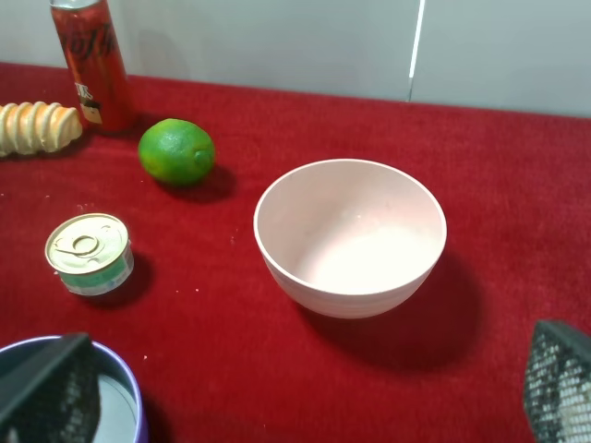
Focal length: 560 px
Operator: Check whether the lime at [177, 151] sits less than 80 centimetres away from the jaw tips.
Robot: Yes.
